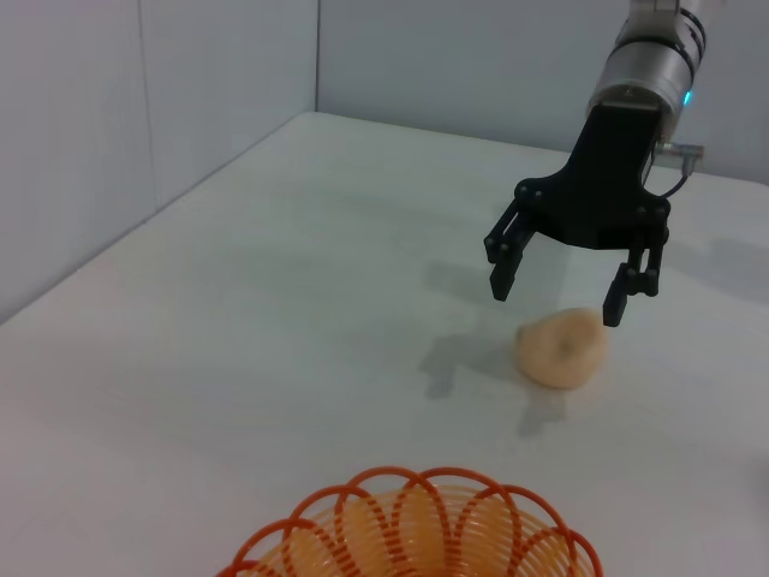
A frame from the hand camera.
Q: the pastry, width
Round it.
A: 6 cm
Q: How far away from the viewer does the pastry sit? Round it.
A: 51 cm
